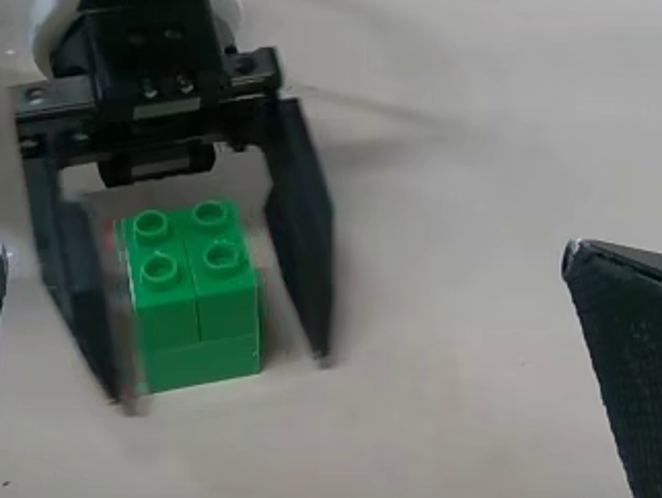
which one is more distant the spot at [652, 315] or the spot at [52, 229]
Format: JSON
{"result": "spot at [52, 229]"}
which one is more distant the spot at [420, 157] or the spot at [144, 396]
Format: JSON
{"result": "spot at [420, 157]"}
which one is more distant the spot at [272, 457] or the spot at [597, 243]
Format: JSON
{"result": "spot at [272, 457]"}
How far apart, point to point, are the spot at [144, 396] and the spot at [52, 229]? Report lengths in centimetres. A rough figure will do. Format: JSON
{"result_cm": 5}
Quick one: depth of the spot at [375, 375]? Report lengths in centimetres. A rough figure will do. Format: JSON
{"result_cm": 22}
